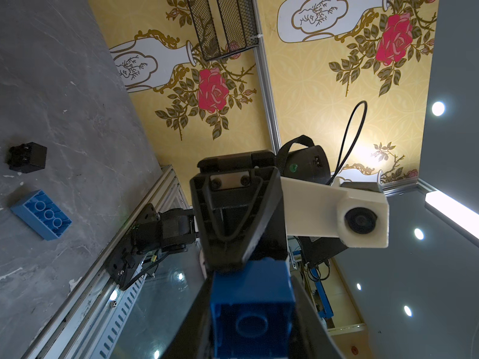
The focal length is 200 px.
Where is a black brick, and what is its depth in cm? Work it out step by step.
Position in the image: (27, 157)
Edge pixels: (26, 143), (26, 173)
Span in the image = 173 - 143 = 30 px
True span ≈ 4.0 cm
Distance = focal length · true span / span in the image = 200 · 4.0 / 30 = 26.7 cm
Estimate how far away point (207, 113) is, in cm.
69.0
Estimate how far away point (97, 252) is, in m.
0.375
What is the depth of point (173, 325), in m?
0.557
